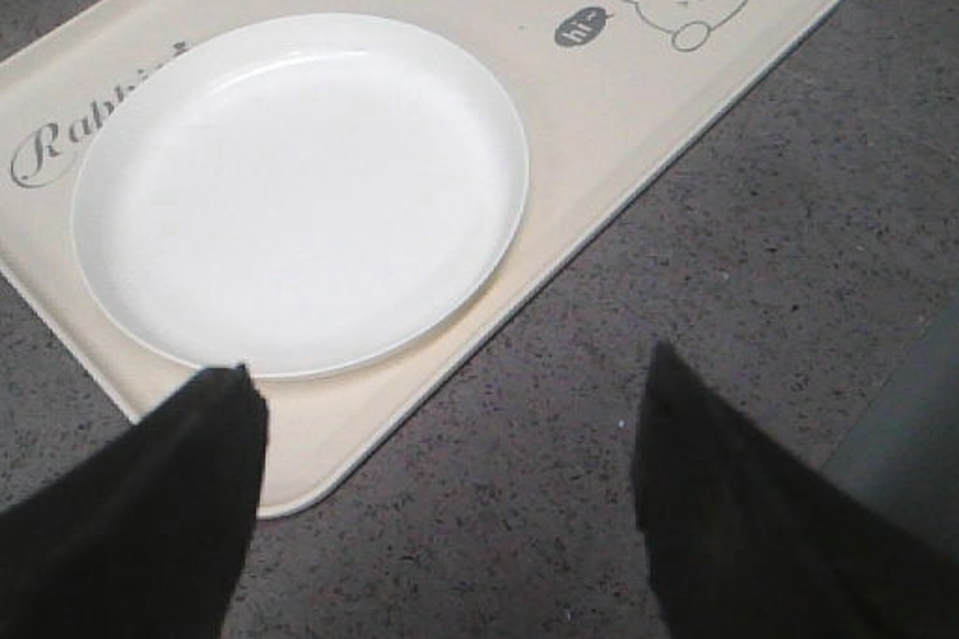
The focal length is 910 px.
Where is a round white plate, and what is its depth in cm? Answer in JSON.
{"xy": [305, 191], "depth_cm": 38.5}
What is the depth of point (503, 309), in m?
0.343
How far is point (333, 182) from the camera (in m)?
0.386
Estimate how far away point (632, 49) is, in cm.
42.3
